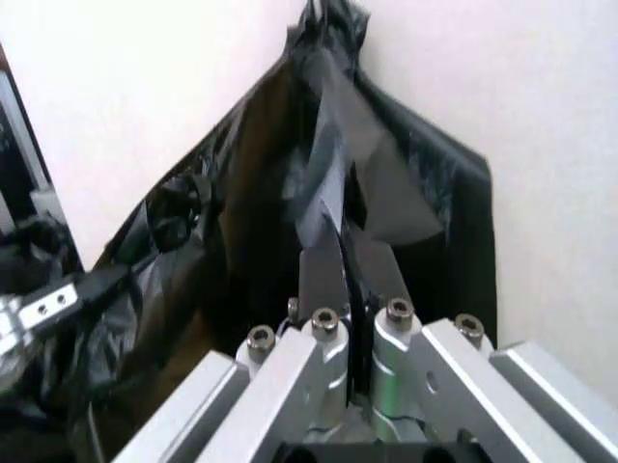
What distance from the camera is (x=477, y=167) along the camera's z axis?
0.927ft

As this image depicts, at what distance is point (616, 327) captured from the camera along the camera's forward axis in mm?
318

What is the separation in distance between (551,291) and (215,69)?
0.444m

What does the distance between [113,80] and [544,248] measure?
1.975 feet

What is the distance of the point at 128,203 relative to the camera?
1.813ft

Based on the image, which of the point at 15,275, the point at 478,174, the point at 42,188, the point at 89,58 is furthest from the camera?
the point at 42,188

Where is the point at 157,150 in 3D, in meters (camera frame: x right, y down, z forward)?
(-0.232, -0.097, 0.493)

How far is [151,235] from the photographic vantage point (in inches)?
8.72

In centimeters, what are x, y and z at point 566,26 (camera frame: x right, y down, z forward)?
(22.8, -13.5, 27.1)

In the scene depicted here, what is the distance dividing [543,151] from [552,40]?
75 mm

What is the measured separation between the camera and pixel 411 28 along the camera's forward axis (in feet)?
1.035

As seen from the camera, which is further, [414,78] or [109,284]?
[414,78]

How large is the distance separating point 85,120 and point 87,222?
162mm

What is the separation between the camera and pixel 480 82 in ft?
1.004

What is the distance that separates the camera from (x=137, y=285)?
0.226 m

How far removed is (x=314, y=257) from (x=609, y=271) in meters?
0.356

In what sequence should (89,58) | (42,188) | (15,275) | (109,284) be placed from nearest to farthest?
(109,284)
(89,58)
(15,275)
(42,188)

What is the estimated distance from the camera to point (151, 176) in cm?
51.4

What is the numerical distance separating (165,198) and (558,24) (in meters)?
0.345

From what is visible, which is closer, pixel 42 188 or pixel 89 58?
pixel 89 58

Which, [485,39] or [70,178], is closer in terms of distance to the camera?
[485,39]

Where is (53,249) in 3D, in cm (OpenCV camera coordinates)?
(-71.5, 3.4, 88.3)

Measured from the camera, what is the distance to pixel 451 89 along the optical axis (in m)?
0.317
